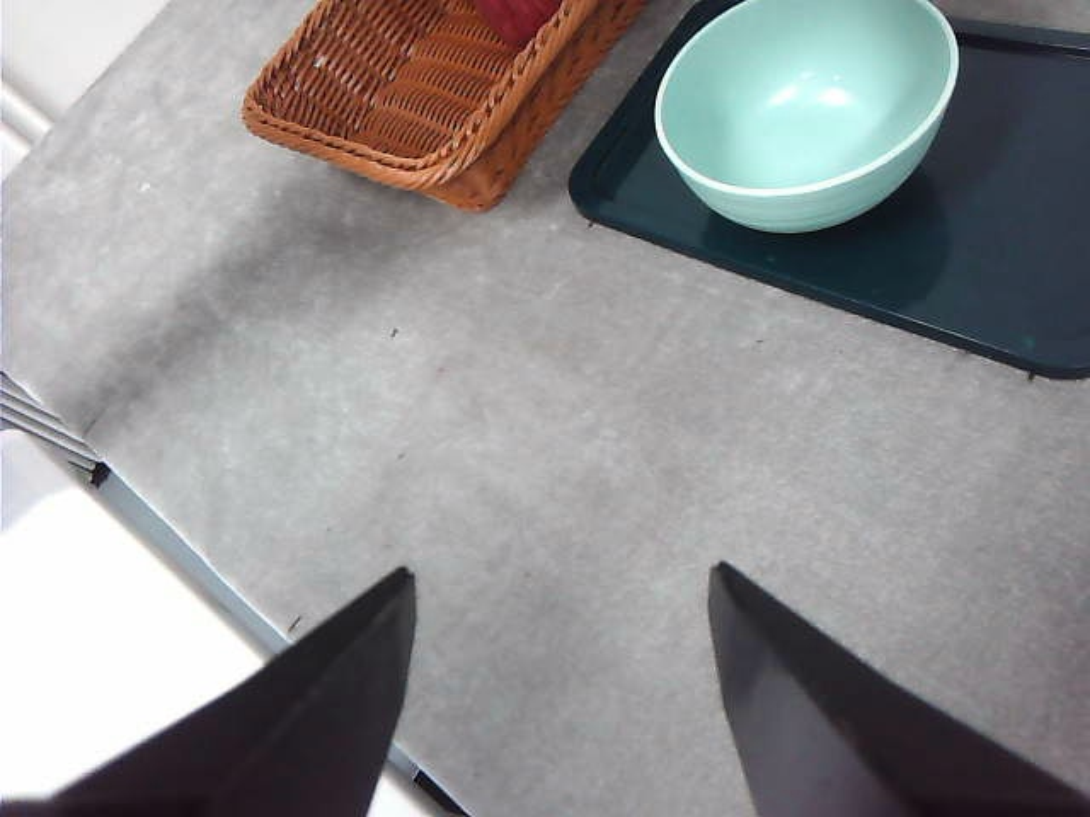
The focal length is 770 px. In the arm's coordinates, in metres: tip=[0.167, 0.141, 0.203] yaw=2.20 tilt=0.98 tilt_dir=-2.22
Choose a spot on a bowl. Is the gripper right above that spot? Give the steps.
Bowl: at (808, 109)
Spot straight below the gripper: (766, 749)
Gap right in the image ~ 0.062 m
Gap up in the image ~ 0.277 m
Image right, in the arm's axes = (cos(yaw), sin(yaw)) = (cos(2.20), sin(2.20)) = (-0.589, 0.808)
Image up, in the arm's axes = (-sin(yaw), cos(yaw)) = (-0.808, -0.589)
Move = gap right * image right + gap up * image up = 0.062 * (-0.589, 0.808) + 0.277 * (-0.808, -0.589) = (-0.260, -0.113) m
Goal = tip + move = (0.167, 0.141) + (-0.260, -0.113) = (-0.093, 0.028) m
Length of the move = sqrt((-0.260)**2 + (-0.113)**2) = 0.283 m
Lined up (within 0.02 m)? 0.283 >= 0.02, so no
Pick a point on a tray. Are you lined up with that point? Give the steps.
Tray: at (973, 256)
Spot straight below the gripper: (766, 749)
Gap right in the image ~ 0.110 m
Gap up in the image ~ 0.180 m
Image right, in the arm's axes = (cos(yaw), sin(yaw)) = (cos(2.20), sin(2.20)) = (-0.589, 0.808)
Image up, in the arm's axes = (-sin(yaw), cos(yaw)) = (-0.808, -0.589)
Move = gap right * image right + gap up * image up = 0.110 * (-0.589, 0.808) + 0.180 * (-0.808, -0.589) = (-0.210, -0.017) m
Goal = tip + move = (0.167, 0.141) + (-0.210, -0.017) = (-0.043, 0.124) m
Length of the move = sqrt((-0.210)**2 + (-0.017)**2) = 0.211 m
Lined up (within 0.02 m)? 0.211 >= 0.02, so no
